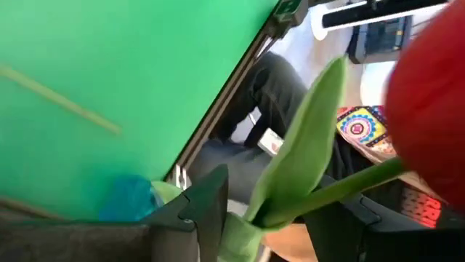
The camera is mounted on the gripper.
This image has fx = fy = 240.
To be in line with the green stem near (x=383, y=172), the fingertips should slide 1 in right.
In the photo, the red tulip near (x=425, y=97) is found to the right of the gripper.
